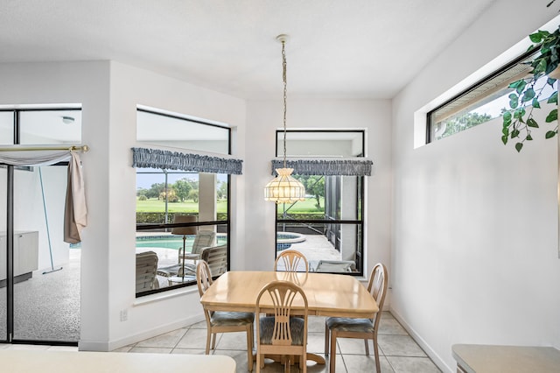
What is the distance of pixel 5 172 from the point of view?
2930 millimetres

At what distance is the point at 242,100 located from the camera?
3.90m

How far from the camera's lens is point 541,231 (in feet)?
5.22

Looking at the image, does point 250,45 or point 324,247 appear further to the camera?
point 324,247

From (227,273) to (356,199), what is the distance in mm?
2041

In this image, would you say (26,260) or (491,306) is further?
(26,260)

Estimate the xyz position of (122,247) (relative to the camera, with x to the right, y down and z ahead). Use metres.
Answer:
(-1.57, 0.60, 2.91)

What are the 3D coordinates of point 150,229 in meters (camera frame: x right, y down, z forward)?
(-1.42, 0.47, 3.21)

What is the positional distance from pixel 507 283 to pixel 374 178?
7.21 ft

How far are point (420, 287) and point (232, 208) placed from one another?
2338 millimetres

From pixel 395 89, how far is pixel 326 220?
1868 mm

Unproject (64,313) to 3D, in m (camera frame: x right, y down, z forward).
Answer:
(-2.24, 1.32, 3.04)

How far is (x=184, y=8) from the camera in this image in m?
2.04

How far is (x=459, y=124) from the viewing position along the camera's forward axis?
2553mm

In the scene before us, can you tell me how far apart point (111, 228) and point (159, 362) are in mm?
2157

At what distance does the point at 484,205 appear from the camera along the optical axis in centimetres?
204

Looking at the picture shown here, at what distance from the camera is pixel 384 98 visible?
3.86 metres

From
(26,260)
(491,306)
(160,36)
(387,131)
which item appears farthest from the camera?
(387,131)

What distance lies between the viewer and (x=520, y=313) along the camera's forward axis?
1.71m

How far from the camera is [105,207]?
283cm

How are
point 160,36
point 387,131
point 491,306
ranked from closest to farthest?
point 491,306 < point 160,36 < point 387,131

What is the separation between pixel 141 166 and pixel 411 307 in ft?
10.6

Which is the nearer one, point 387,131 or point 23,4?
point 23,4
